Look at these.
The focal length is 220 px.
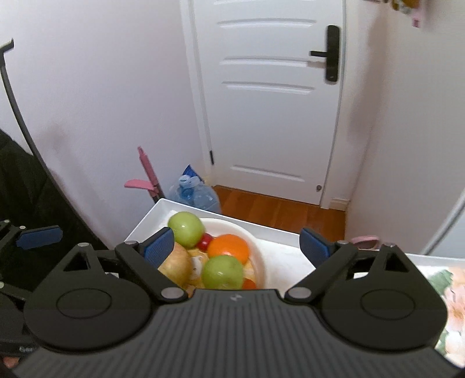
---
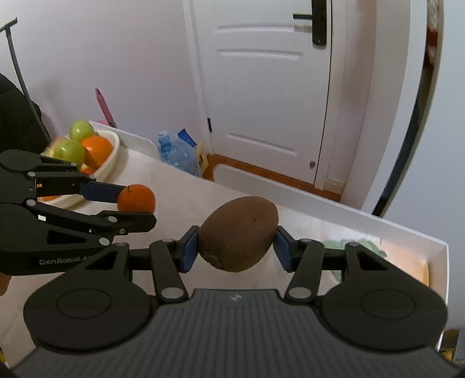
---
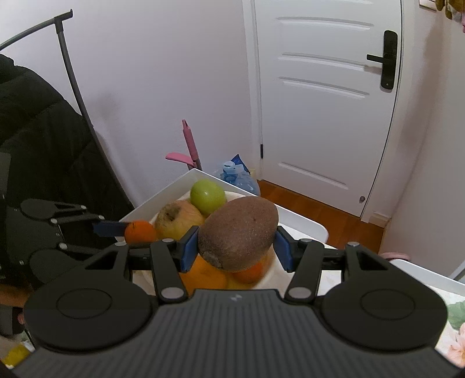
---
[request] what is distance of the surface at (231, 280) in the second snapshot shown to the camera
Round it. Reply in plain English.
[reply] The z-distance from the camera to the surface at (231, 280) in the second snapshot shown is 0.17 m.
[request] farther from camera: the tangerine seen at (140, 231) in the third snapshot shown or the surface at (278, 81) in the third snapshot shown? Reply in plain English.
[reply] Looking at the tangerine seen at (140, 231) in the third snapshot shown and the surface at (278, 81) in the third snapshot shown, the one further back is the surface at (278, 81) in the third snapshot shown.
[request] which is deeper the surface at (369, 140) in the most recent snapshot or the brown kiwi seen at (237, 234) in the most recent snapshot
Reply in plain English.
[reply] Depth comparison of the surface at (369, 140) in the most recent snapshot and the brown kiwi seen at (237, 234) in the most recent snapshot: the farther is the surface at (369, 140) in the most recent snapshot.
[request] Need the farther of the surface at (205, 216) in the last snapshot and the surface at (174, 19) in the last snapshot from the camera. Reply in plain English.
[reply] Of the pair the surface at (205, 216) in the last snapshot and the surface at (174, 19) in the last snapshot, the one farther out is the surface at (174, 19) in the last snapshot.
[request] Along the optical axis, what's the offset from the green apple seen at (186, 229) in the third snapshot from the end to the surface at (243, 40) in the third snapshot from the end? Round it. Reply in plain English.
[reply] From the camera, the surface at (243, 40) in the third snapshot from the end is more distant than the green apple seen at (186, 229) in the third snapshot from the end by 0.61 m.
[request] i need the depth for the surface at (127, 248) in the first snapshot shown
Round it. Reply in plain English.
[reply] The distance from the camera to the surface at (127, 248) in the first snapshot shown is 0.08 m.
